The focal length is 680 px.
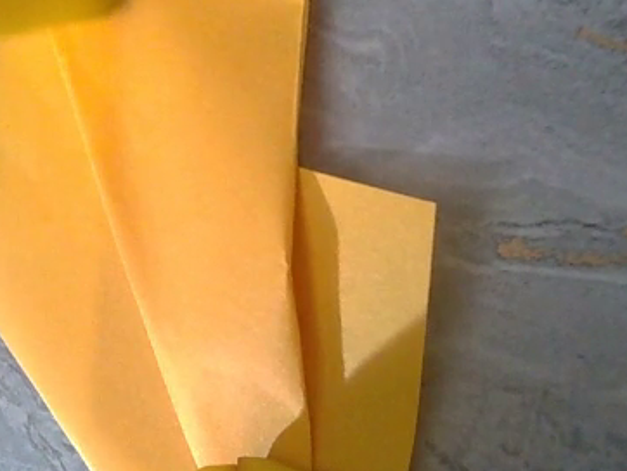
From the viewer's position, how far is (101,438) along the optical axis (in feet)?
0.366

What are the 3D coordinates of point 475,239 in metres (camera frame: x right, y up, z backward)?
(0.017, 0.000, -0.076)

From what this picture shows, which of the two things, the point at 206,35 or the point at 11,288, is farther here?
the point at 11,288

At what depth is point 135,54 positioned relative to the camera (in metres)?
0.097

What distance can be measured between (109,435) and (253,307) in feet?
0.136

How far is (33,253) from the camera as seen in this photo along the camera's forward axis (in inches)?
4.66

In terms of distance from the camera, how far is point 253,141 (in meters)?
0.088

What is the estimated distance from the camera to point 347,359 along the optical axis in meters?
0.084

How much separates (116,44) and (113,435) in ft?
0.208

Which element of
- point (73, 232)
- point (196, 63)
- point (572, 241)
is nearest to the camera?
point (572, 241)

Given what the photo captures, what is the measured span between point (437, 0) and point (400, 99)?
0.011 meters

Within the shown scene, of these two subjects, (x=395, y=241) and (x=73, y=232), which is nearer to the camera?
(x=395, y=241)

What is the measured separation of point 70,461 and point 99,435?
0.011m

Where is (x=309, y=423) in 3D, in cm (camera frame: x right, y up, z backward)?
(-0.1, -2.4, -8.8)

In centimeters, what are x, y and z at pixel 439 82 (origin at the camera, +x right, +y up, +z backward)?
(1.3, 1.7, -7.6)

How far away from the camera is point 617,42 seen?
67mm

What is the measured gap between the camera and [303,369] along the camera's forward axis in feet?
0.287

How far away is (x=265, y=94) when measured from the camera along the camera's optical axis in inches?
3.41

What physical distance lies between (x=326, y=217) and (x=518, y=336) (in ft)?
0.084

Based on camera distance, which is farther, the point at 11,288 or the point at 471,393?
the point at 11,288

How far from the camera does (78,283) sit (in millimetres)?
112

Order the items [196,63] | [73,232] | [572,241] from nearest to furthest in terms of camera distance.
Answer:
[572,241] < [196,63] < [73,232]

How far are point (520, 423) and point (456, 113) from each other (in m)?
0.034
